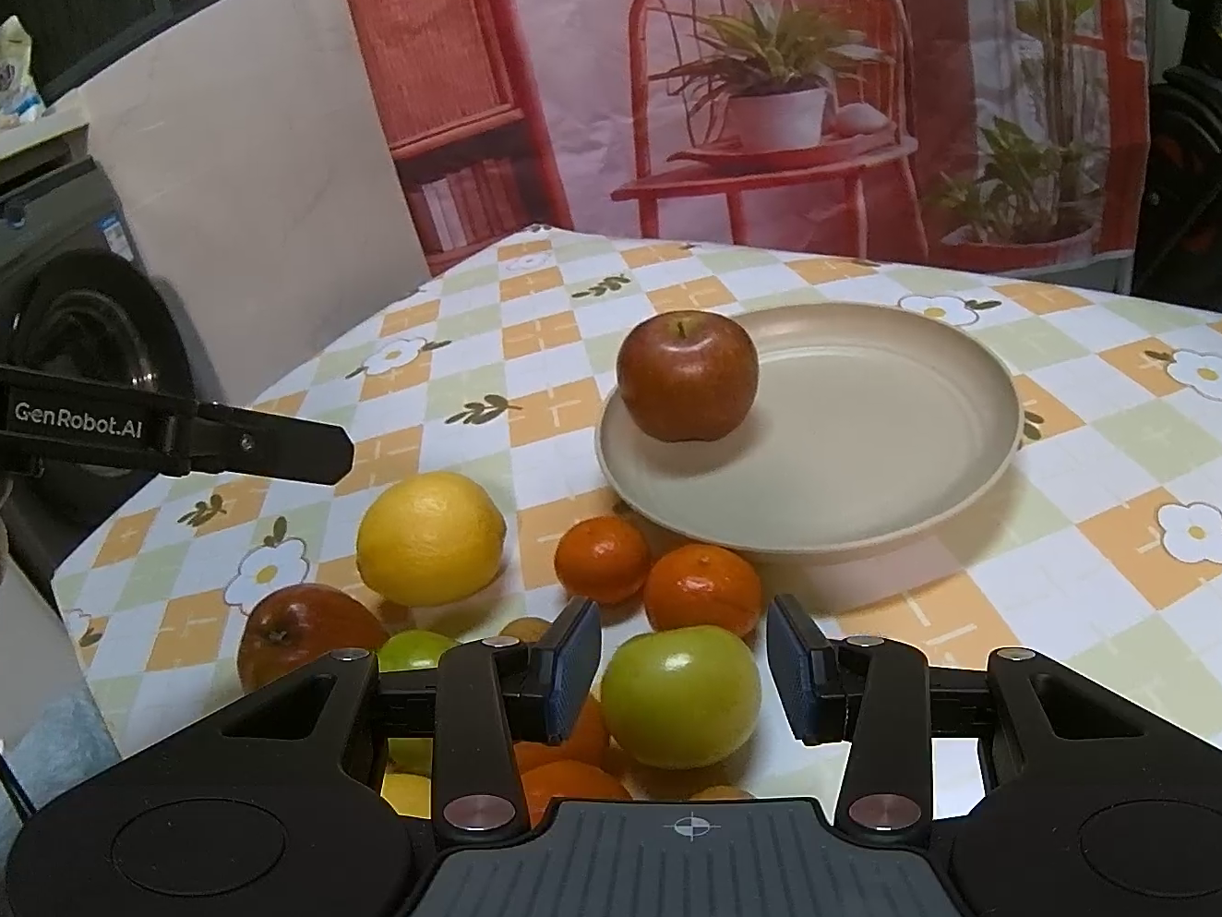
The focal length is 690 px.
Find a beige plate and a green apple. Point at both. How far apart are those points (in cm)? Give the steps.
Beige plate: pixel (881, 422), depth ≈ 32.1 cm
Green apple: pixel (681, 693), depth ≈ 18.2 cm
Offset in the image plane ≈ 12.4 cm
Depth offset = 32.1 - 18.2 = 13.9 cm
Distance = √(offset in the image plane² + depth offset²) = √(12.4² + 13.9²) = 18.6 cm
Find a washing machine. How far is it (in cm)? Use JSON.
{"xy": [107, 334], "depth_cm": 90.1}
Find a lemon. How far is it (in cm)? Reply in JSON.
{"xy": [430, 538], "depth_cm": 25.0}
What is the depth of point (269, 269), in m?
1.106
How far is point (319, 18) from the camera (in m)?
0.885
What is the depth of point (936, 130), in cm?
91.6
